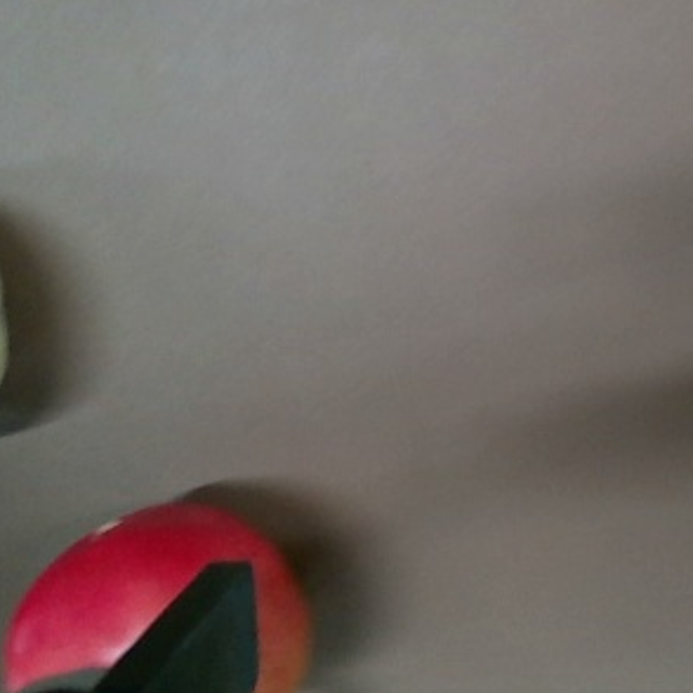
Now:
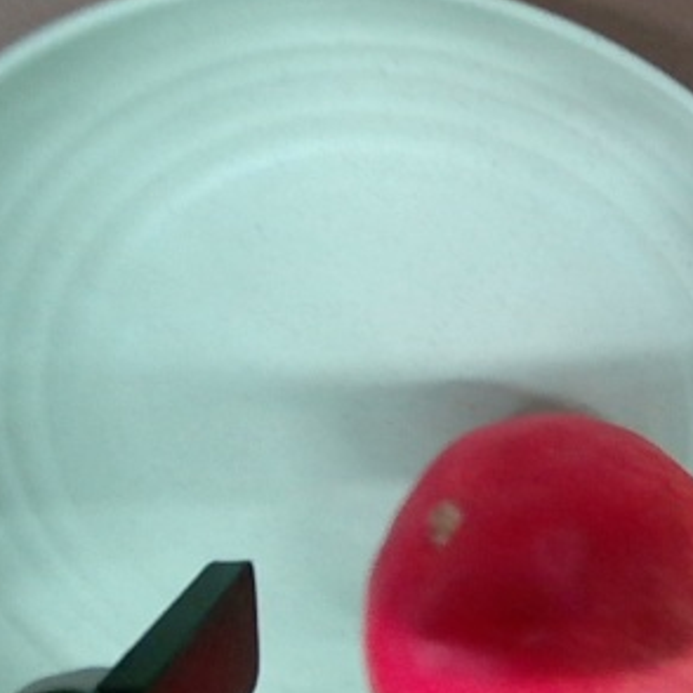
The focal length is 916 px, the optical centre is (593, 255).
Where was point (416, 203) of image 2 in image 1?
out of view
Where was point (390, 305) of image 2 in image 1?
out of view
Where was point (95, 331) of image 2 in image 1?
out of view
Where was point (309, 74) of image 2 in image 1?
out of view
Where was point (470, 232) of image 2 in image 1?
out of view
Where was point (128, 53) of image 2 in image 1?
out of view
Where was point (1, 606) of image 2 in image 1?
out of view
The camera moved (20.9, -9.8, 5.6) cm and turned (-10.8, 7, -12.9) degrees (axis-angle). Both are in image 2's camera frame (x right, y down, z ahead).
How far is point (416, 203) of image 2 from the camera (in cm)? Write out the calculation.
Match in image 1: out of view, so can't triangulate
Estimated depth: about 20.0 cm
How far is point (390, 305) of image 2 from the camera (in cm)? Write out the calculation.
Match in image 1: out of view, so can't triangulate
Estimated depth: about 20.8 cm
